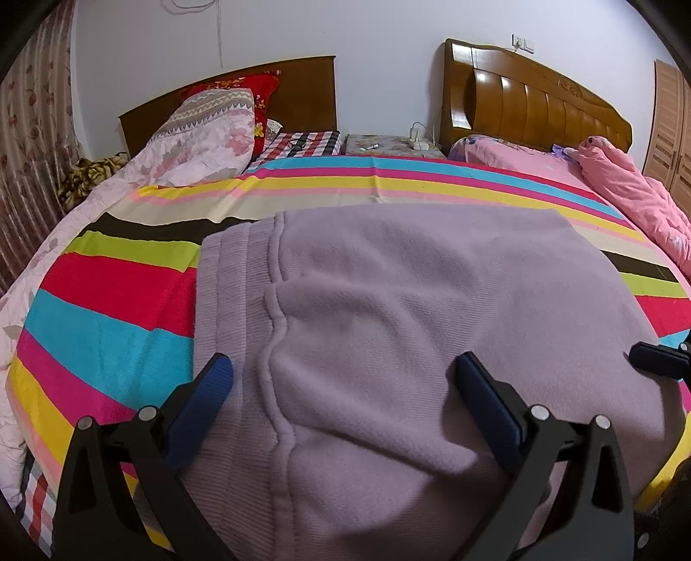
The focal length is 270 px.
[request] From this vantage point, how far off is the ribbed waistband located at (x=225, y=284)?
[reply] 13.6cm from the camera.
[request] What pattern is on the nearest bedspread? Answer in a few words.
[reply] Bold multicoloured stripes
[request] Which has the larger distance to the camera, the point at (x=375, y=404) or the lilac fleece pants located at (x=388, y=311)?
[reply] The lilac fleece pants located at (x=388, y=311) are more distant.
[request] Which one is less deep in the scene, the floral quilt located at (x=194, y=143) or the bedside table located at (x=388, y=144)?
[reply] It looks like the floral quilt is nearer.
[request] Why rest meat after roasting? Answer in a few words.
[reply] To keep it juicy
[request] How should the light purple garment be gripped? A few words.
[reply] Pinch a fold and lift gently
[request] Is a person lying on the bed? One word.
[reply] No
